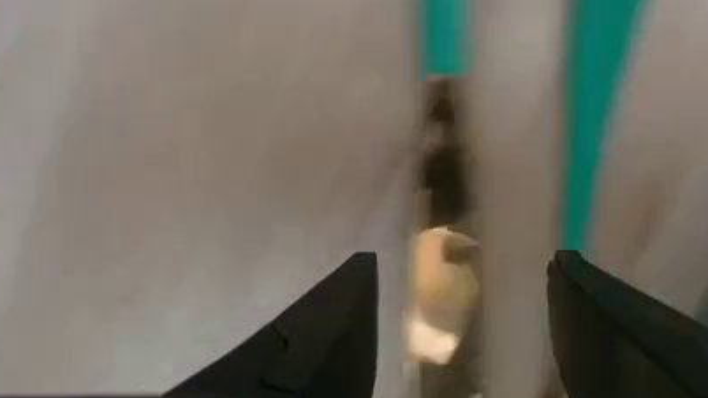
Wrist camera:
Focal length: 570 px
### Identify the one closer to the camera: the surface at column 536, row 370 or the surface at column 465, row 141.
surface at column 465, row 141

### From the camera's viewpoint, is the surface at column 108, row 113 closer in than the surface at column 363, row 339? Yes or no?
no

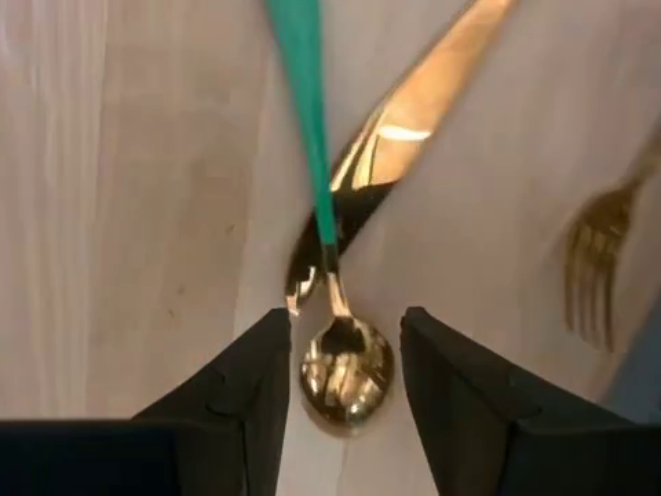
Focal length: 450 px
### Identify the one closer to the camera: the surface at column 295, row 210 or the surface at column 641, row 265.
surface at column 295, row 210

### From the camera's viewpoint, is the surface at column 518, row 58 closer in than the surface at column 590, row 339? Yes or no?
yes

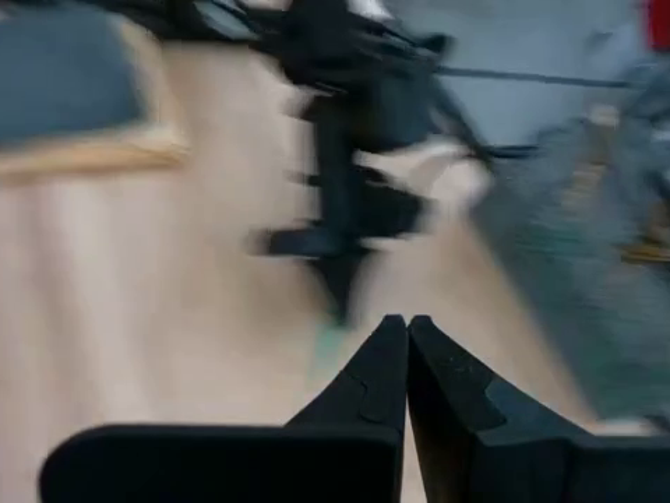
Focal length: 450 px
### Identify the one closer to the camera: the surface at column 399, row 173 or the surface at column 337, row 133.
surface at column 337, row 133

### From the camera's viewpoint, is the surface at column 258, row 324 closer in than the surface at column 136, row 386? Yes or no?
no

